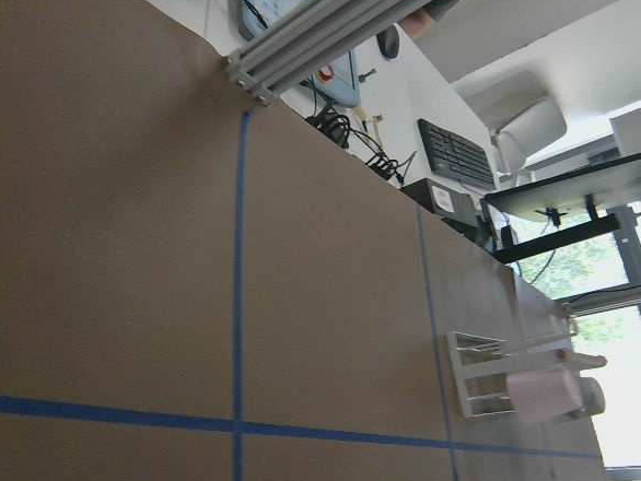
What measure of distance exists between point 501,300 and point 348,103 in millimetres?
519

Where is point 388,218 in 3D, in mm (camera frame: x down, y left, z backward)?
(-35, -107, -795)

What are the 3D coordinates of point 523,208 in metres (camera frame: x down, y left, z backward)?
(-0.075, -0.470, -1.174)

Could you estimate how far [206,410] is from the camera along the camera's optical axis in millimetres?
432

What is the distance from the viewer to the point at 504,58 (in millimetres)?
2252

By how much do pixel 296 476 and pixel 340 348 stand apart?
159mm

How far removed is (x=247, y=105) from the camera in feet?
1.97

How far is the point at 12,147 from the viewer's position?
0.38 meters

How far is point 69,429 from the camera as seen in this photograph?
1.130ft

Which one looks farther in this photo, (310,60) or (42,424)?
(310,60)

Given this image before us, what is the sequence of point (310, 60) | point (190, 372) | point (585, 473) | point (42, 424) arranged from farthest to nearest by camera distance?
point (585, 473) > point (310, 60) > point (190, 372) > point (42, 424)

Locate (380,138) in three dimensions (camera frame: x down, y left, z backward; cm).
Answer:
(-22.0, -12.8, -109.6)

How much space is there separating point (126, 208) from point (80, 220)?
44 mm

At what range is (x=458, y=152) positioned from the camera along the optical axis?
1.42 m

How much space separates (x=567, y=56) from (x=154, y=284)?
236.0 cm

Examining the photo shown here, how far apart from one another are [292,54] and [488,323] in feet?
2.16

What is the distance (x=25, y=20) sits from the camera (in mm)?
414

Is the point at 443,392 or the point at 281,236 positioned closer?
the point at 281,236

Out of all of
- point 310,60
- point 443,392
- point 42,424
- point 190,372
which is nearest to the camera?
point 42,424

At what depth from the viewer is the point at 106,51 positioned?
1.535ft

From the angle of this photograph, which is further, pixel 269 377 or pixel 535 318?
pixel 535 318

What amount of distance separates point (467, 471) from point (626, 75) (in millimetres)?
2342

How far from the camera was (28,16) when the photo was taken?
0.42m
